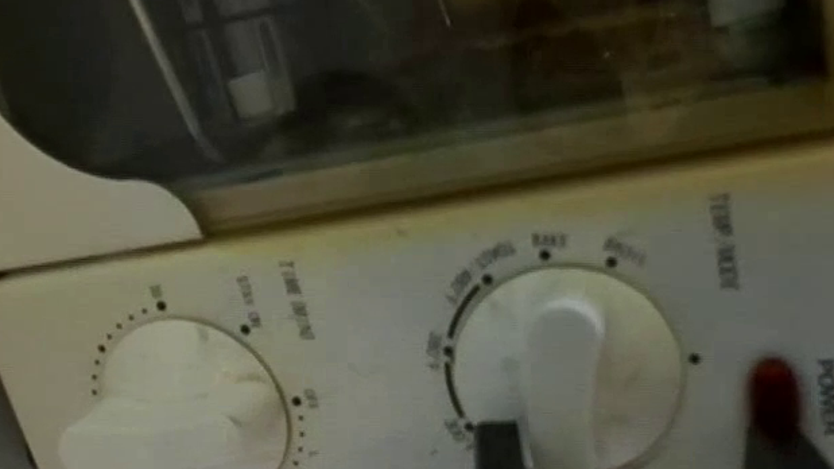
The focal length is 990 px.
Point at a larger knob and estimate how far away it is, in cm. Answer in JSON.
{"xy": [182, 427], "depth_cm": 18.2}
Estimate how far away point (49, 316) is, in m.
0.19
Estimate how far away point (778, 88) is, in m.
0.16
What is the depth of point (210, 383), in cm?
18.3
